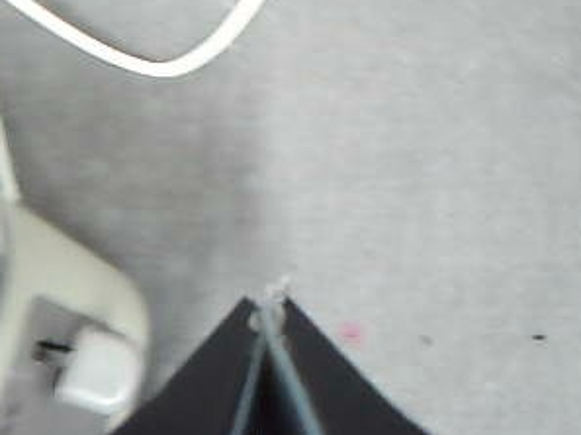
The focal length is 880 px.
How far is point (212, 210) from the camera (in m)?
0.474
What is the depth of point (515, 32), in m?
0.481
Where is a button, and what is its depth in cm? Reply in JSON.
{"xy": [96, 367], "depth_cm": 30.2}
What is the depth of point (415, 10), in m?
0.496
